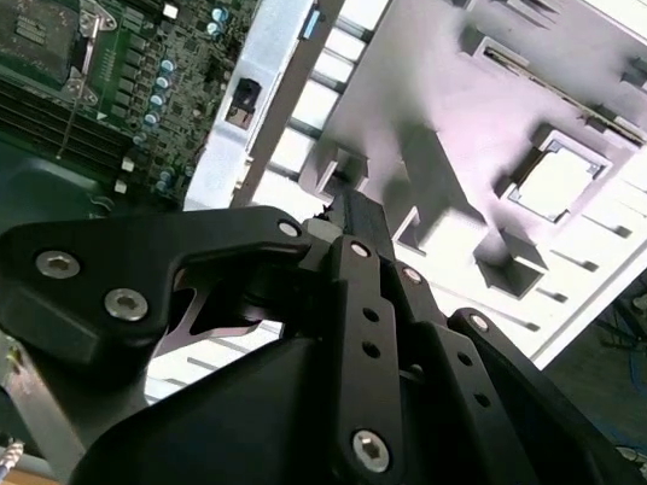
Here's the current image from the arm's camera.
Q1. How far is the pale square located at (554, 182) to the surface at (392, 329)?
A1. 31.7 cm

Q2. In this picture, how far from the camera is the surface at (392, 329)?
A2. 9.6 cm

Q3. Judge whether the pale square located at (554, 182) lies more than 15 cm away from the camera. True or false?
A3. true

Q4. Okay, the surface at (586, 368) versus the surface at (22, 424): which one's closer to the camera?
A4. the surface at (22, 424)

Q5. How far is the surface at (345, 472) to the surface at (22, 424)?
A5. 5.9 cm

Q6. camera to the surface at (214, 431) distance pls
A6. 6.5 cm

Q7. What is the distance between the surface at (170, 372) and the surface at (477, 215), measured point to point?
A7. 38.3 cm

